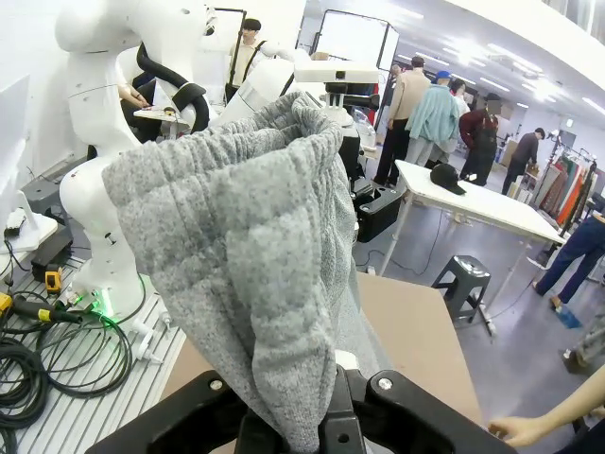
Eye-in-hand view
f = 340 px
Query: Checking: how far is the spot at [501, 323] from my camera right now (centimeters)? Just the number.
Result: 233.8
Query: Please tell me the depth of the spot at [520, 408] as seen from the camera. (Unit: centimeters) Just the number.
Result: 159.2
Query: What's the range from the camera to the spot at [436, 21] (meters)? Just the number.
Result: 4.085
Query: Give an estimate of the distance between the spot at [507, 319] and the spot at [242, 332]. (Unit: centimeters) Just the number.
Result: 294.6
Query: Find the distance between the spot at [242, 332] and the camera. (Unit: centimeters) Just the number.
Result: 7.8
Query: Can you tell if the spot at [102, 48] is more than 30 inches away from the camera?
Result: nope
